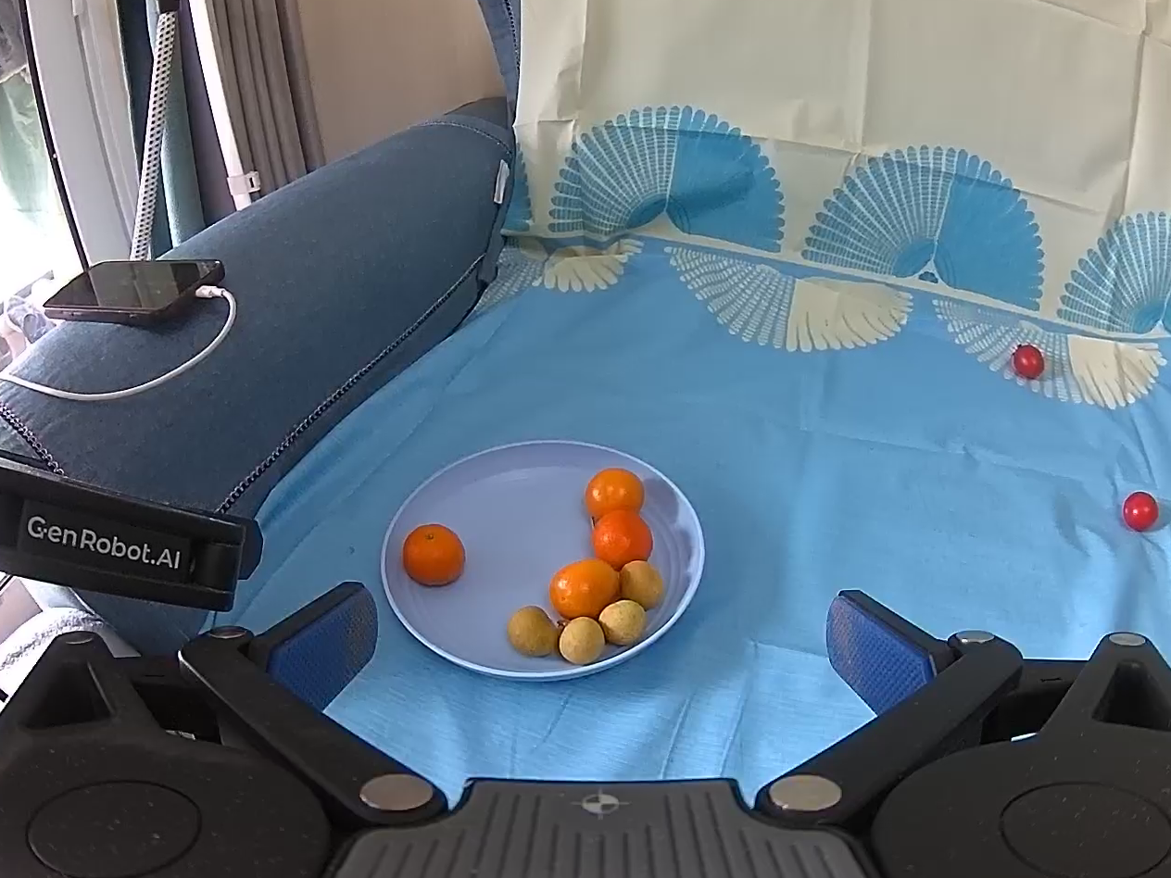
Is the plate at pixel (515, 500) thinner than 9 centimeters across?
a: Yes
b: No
b: No
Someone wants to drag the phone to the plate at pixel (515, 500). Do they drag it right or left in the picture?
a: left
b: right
b: right
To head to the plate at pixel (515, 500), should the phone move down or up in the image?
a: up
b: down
b: down
